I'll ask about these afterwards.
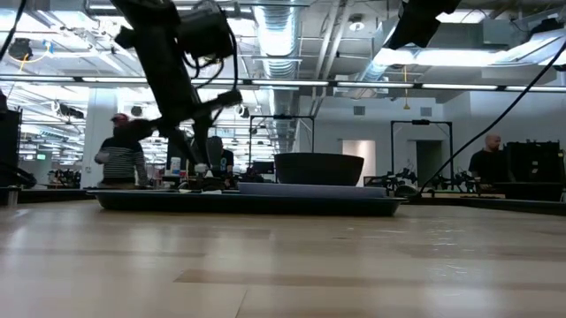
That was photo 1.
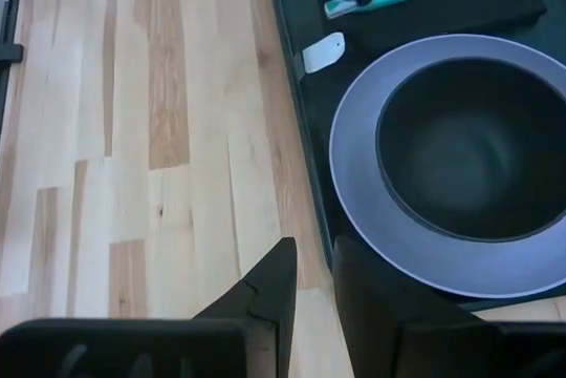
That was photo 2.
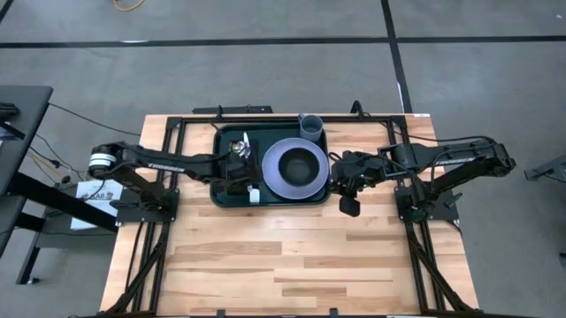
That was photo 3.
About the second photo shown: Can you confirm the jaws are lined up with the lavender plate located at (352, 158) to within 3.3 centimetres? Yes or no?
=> No
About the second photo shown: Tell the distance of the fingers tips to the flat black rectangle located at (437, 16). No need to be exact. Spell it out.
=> Thirty-nine centimetres
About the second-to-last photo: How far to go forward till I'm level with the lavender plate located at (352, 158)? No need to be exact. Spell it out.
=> Twenty-three centimetres
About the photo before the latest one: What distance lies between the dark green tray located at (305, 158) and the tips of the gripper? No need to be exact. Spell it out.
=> Twenty-four centimetres
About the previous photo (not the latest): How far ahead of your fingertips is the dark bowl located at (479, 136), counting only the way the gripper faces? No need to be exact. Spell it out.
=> Twenty-one centimetres
